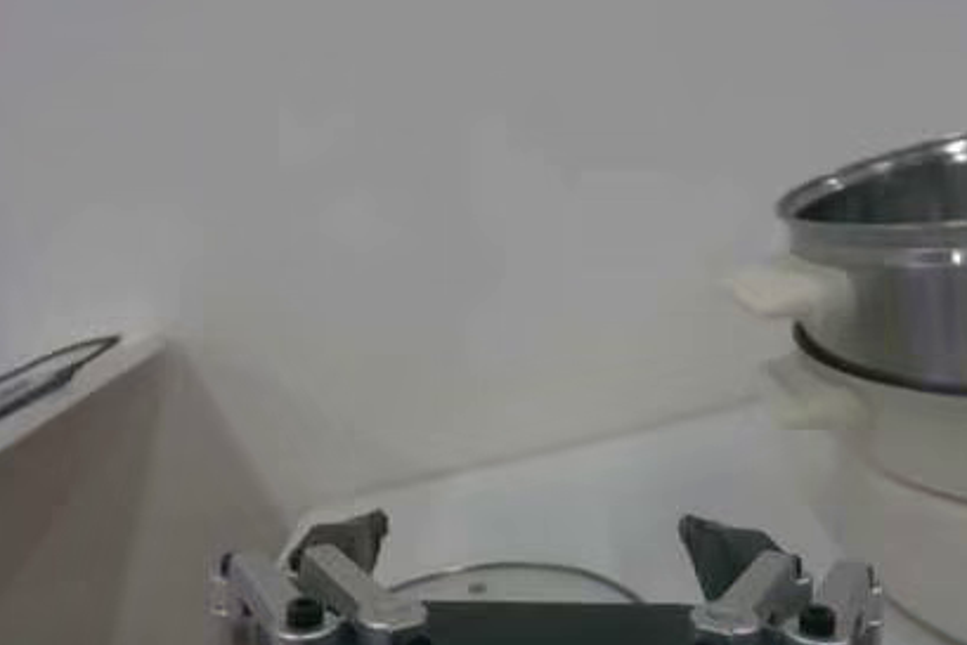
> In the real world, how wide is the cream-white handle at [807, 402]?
3.2 cm
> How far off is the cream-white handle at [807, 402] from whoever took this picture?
40.5 cm
